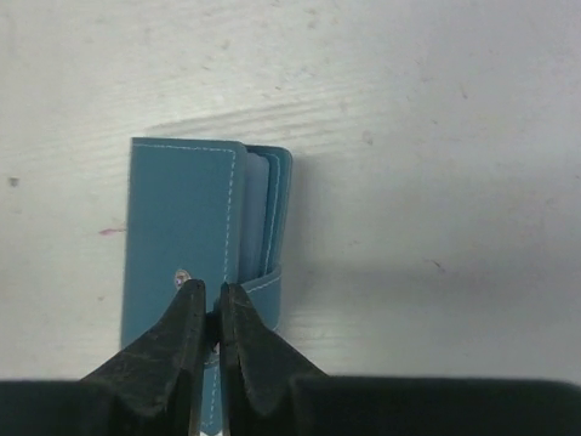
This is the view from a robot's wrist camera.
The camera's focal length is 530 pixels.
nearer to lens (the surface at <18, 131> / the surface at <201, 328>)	The surface at <201, 328>.
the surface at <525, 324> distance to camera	219 mm.
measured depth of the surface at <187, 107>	226 mm.
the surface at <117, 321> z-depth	238 mm.
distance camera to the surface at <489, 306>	220 mm.
